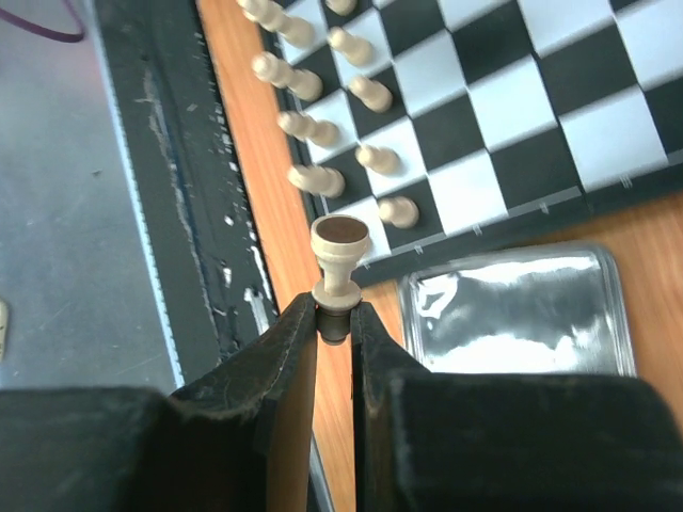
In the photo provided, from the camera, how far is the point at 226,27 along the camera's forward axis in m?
0.365

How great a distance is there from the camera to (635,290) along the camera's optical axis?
225 millimetres

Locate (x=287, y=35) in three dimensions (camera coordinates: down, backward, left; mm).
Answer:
(-141, -291, 34)

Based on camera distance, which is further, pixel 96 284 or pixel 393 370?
pixel 96 284

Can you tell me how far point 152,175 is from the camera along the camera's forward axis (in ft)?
1.358

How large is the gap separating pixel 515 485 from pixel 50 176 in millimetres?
586

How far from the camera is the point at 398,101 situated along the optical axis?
0.266 m

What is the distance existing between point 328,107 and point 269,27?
0.058 m

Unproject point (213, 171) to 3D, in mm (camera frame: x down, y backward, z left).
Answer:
(-69, -377, 104)

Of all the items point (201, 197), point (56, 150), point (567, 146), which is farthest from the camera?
point (56, 150)

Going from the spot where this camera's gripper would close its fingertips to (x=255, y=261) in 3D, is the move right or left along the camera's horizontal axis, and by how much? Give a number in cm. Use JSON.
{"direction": "left", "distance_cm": 6.4}

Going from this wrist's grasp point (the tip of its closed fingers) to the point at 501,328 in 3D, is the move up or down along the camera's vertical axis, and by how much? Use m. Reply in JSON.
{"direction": "down", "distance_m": 0.024}

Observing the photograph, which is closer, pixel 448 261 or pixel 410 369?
pixel 410 369

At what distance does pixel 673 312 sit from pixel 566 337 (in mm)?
51

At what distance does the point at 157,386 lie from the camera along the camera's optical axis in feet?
1.377

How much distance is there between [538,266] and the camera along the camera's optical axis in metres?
0.245

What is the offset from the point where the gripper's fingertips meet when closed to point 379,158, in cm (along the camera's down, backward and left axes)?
(-7.2, -10.7, -2.3)

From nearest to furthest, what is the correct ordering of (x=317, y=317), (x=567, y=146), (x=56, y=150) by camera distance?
(x=317, y=317) → (x=567, y=146) → (x=56, y=150)

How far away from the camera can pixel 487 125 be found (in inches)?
9.43

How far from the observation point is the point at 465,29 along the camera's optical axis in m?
0.244

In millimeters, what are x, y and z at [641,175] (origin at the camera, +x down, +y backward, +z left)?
(-37, -204, -137)

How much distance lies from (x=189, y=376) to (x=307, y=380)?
0.318m

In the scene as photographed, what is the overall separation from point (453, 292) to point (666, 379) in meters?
0.113

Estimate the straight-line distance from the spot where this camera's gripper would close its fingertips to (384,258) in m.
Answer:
0.129

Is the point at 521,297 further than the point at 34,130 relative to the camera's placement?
No

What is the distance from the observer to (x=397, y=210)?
0.821ft

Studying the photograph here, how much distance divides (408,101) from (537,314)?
13.9cm
